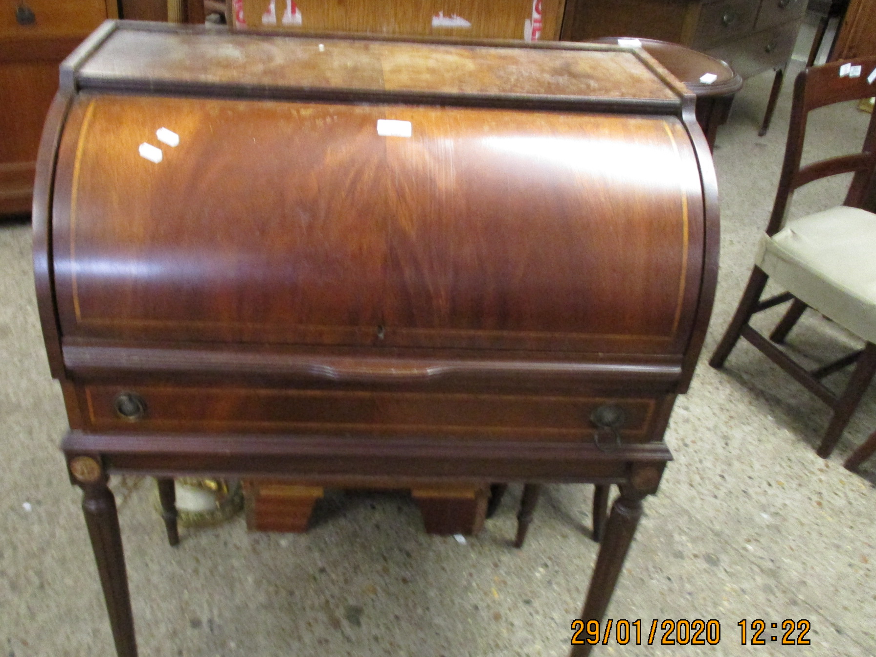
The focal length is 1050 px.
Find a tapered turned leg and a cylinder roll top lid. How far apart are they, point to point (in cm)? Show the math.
Tapered turned leg: at (109, 564), depth: about 150.7 cm
Cylinder roll top lid: at (378, 199), depth: about 129.8 cm
Difference in the image plane: about 62.3 cm
Depth difference = 150.7 - 129.8 = 20.9 cm
Total distance = sqrt(difference in the image plane^2 + depth difference^2) = sqrt(62.3^2 + 20.9^2) = 65.7 cm
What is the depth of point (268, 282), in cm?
127.8
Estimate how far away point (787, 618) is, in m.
1.954
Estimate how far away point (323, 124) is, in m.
1.339
